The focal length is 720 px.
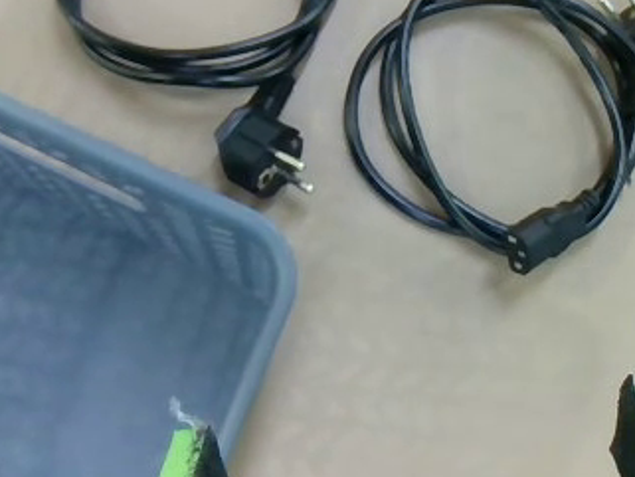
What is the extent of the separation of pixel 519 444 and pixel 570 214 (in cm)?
11.7

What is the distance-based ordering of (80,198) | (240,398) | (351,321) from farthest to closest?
(351,321)
(80,198)
(240,398)

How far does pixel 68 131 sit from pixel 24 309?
0.150 metres

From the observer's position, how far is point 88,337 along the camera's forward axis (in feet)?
1.137

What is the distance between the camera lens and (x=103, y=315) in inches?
13.73

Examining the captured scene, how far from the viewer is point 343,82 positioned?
37.5 cm

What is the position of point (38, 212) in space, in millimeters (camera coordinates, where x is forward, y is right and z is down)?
(358, -147, -13)

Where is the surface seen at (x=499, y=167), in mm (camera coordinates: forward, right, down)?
(365, 94, -38)

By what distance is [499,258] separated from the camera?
0.356m

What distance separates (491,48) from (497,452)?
21.6cm

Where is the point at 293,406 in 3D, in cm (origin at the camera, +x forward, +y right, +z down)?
(34.1, -1.3, 8.1)

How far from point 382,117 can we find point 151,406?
187 mm

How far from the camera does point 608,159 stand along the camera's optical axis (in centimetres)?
36.6

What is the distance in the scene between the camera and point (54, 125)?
0.234 meters

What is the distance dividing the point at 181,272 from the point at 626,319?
0.230 m

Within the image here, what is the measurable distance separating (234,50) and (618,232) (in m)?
0.222

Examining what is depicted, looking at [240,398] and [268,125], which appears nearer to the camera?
[240,398]

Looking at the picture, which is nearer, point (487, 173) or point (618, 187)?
point (618, 187)

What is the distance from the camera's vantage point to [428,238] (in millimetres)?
358

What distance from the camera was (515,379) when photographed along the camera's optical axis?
343 mm

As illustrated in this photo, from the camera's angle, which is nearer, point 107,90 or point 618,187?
point 618,187

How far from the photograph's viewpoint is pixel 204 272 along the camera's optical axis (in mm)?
351

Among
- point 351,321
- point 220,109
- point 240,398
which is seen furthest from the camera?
point 220,109
